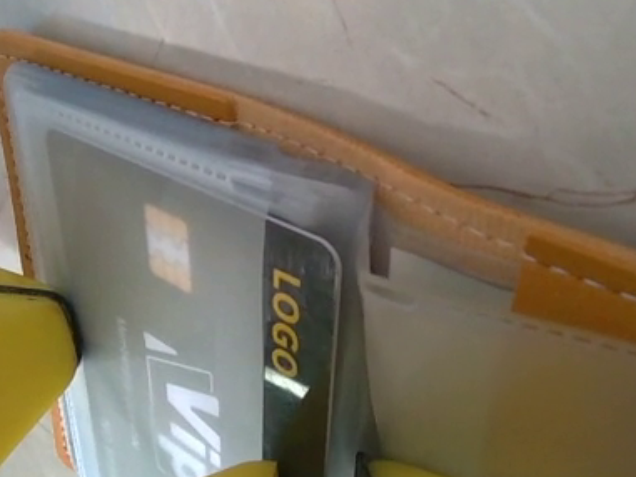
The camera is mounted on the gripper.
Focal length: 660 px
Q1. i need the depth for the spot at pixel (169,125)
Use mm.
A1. Roughly 85 mm.

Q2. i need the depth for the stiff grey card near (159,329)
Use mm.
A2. Roughly 98 mm.

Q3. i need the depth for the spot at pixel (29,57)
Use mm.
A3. Roughly 109 mm.

